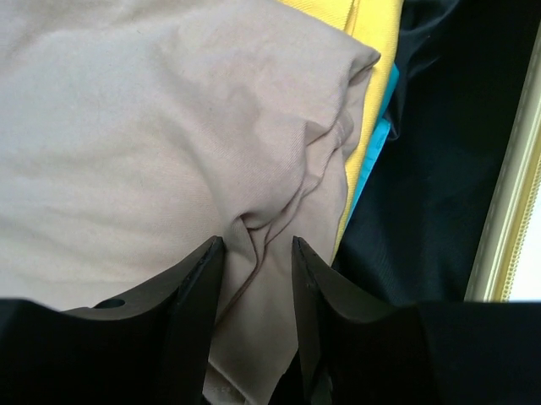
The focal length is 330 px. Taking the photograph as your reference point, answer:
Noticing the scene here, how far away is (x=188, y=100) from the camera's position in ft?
0.528

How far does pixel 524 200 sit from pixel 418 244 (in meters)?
0.051

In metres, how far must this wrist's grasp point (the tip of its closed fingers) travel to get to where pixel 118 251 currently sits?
0.063

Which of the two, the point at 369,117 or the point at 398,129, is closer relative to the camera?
the point at 369,117

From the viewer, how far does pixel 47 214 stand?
0.507ft

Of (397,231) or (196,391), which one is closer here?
(196,391)

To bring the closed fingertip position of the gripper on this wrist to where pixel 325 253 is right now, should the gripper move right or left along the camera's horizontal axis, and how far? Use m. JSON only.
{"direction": "right", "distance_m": 0.030}

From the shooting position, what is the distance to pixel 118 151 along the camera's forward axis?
160 mm

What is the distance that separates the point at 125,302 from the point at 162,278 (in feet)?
0.064

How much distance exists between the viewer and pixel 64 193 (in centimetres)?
15.7

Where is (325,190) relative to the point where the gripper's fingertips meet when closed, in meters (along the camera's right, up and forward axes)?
(0.032, 0.025, 0.005)

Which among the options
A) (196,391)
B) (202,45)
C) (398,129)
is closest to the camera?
(196,391)

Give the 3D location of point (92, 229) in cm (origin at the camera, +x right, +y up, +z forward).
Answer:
(-8.3, -1.0, 15.3)

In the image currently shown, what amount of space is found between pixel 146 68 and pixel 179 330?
141 mm

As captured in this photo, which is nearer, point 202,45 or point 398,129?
point 202,45

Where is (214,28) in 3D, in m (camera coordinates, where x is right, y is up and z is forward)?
(-0.030, 0.097, 0.177)

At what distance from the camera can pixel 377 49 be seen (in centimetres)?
18.9

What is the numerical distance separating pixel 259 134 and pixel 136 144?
60 millimetres

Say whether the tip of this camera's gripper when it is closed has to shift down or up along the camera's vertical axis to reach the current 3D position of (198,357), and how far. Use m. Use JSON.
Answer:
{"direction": "down", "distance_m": 0.028}

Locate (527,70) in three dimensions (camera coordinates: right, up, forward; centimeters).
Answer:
(11.7, 6.3, 15.0)

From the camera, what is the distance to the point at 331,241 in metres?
0.149

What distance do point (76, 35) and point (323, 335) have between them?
20.4 centimetres

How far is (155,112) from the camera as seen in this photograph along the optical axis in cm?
15.9

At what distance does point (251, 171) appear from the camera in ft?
0.469

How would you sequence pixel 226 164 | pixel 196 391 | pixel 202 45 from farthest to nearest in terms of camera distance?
pixel 202 45 > pixel 226 164 > pixel 196 391

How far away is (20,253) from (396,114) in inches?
9.55

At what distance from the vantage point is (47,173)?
0.527 feet
